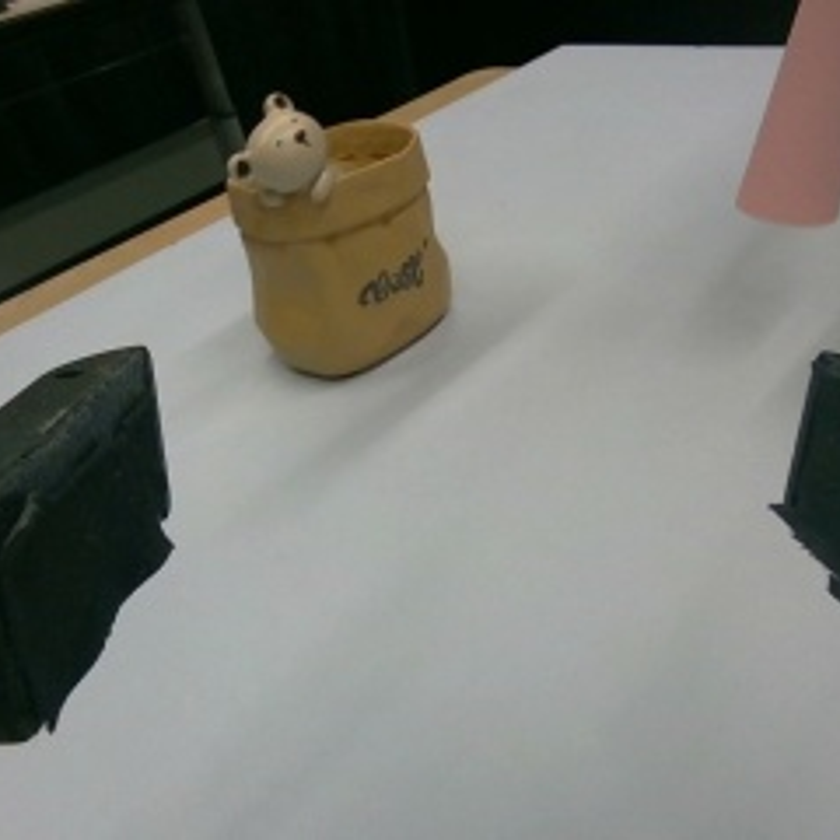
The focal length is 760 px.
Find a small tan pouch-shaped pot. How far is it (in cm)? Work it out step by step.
Position in the image: (348, 253)
Edges: (316, 120), (366, 370)
Apparent span = √((366 − 316)² + (370 − 120)²) = 255 px
Real span ≈ 9.5 cm
Distance from the camera = focal length × real span / apparent span = 760 × 9.5 / 255 = 28.3 cm
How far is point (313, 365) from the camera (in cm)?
30.5
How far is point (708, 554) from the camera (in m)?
0.207
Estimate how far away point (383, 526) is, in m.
0.240
